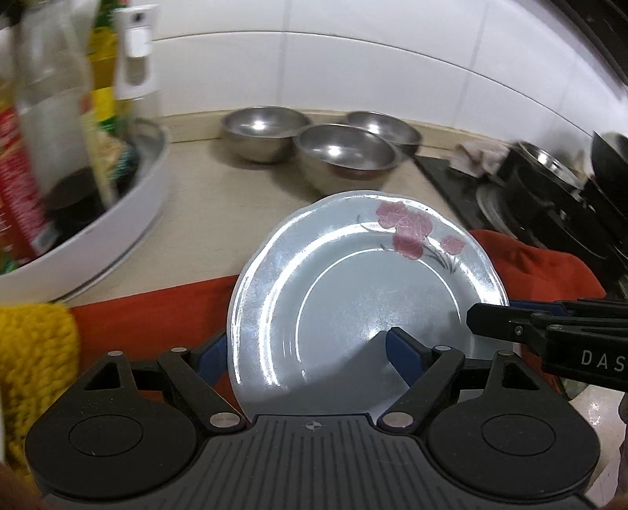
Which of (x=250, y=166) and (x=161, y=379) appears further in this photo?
(x=250, y=166)

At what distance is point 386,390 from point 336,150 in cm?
27.6

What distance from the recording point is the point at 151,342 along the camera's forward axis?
18.4 centimetres

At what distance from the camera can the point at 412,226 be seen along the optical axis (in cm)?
16.3

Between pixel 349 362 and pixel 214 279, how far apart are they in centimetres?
13.8

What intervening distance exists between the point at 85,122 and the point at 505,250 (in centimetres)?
38.7

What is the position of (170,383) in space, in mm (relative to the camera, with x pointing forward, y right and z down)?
(78, -44, 36)

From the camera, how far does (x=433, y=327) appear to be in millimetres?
152

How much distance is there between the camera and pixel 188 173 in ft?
1.097

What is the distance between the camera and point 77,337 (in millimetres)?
166

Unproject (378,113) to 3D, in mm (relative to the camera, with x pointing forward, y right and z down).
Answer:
(409, 102, -239)

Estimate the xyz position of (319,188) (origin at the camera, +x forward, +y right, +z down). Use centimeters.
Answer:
(29.2, 0.6, -7.8)

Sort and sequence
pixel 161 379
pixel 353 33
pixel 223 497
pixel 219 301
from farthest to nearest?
pixel 353 33 > pixel 219 301 > pixel 161 379 > pixel 223 497

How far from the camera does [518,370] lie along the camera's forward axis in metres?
0.072

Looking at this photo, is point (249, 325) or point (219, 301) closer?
point (249, 325)

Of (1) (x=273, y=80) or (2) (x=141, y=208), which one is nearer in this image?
(2) (x=141, y=208)

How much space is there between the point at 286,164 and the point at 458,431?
361 millimetres

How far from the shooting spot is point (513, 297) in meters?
0.222

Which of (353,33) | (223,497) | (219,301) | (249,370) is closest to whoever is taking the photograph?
(223,497)

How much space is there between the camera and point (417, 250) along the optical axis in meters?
0.164

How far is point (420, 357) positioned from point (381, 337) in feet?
0.138

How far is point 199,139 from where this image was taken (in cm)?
39.6

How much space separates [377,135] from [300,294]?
0.254 m
